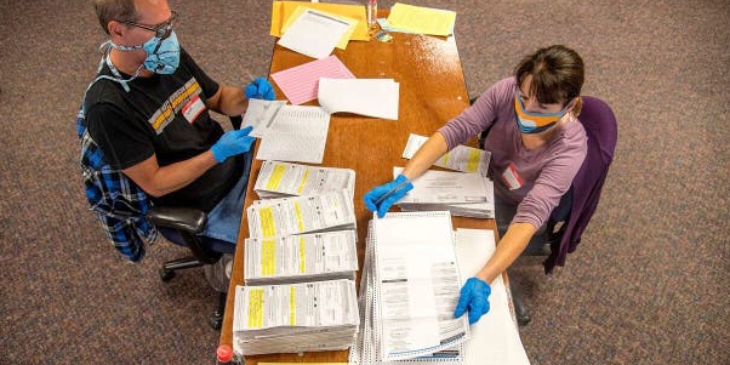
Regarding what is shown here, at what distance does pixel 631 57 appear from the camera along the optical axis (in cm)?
305

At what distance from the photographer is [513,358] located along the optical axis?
1106 millimetres

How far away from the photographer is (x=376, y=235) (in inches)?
46.7

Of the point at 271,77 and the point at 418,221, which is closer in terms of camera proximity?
the point at 418,221

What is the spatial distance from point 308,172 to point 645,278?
1.65m

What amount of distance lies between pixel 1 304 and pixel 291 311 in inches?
64.1

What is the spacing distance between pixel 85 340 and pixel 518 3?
3288 mm

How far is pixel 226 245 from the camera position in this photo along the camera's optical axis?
1.57m

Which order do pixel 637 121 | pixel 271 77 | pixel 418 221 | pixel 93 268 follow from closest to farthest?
pixel 418 221 → pixel 271 77 → pixel 93 268 → pixel 637 121

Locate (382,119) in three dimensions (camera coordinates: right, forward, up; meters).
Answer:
(0.06, 1.59, 0.21)

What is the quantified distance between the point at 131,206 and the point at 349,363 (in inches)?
33.8

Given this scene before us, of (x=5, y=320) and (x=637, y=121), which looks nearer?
(x=5, y=320)

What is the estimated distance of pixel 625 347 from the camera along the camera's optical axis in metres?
1.93

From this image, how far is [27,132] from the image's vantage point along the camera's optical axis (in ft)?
8.21

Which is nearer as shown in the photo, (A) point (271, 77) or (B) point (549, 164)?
(B) point (549, 164)

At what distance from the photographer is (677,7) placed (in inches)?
134

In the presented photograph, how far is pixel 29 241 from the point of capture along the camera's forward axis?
2.11 m

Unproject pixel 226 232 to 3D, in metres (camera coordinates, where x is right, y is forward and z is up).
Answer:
(-0.46, 1.56, -0.16)

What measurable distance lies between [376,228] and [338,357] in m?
0.32

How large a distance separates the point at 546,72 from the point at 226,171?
111 centimetres

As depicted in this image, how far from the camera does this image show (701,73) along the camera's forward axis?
297 centimetres

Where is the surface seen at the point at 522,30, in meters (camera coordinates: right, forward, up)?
(1.06, 3.18, 1.02)

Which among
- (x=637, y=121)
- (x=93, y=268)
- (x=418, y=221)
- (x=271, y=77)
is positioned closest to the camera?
(x=418, y=221)
